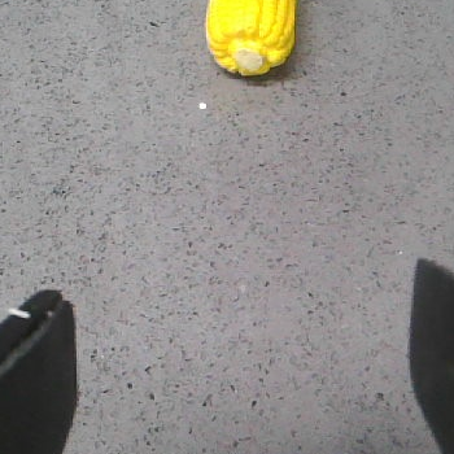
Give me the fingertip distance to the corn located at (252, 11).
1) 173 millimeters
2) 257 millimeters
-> 2
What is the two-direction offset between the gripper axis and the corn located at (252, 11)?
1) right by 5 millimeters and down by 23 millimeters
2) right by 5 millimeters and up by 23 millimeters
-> 2
